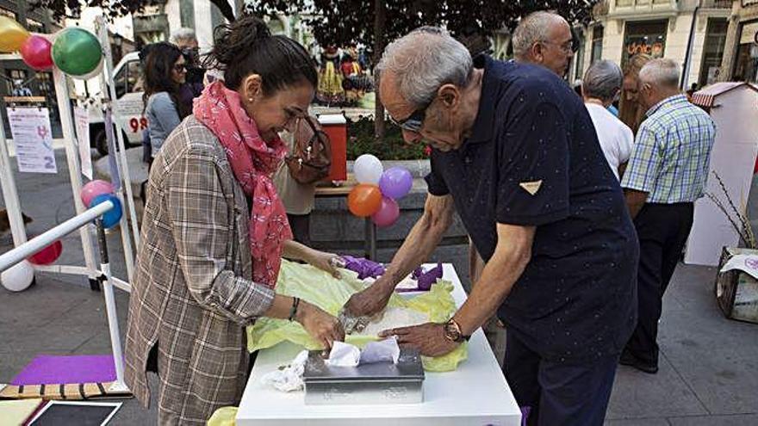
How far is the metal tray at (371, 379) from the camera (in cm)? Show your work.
Edge pixels: (303, 378), (425, 378)
True span ≈ 27.9 cm
Span in pixels = 425 − 303 = 122 px
Focal length ≈ 520 px
Distance from the camera = focal length × true span ÷ span in pixels = 520 × 27.9 ÷ 122 = 118.9 cm
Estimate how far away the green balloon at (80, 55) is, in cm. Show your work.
Edge pixels: (51, 52), (103, 52)
True span ≈ 27.8 cm
Span in pixels = 103 − 51 = 52 px
Distance from the camera = focal length × true span ÷ span in pixels = 520 × 27.8 ÷ 52 = 278.0 cm
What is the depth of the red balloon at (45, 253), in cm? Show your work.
Edge pixels: (29, 261), (61, 242)
True span ≈ 26.1 cm
Span in pixels = √((61 − 29)² + (261 − 242)²) = 37 px
Distance from the camera = focal length × true span ÷ span in pixels = 520 × 26.1 ÷ 37 = 366.8 cm
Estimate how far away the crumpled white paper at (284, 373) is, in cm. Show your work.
Edge pixels: (262, 381), (308, 352)
True span ≈ 13.3 cm
Span in pixels = √((308 − 262)² + (381 − 352)²) = 54 px
Distance from the camera = focal length × true span ÷ span in pixels = 520 × 13.3 ÷ 54 = 128.1 cm
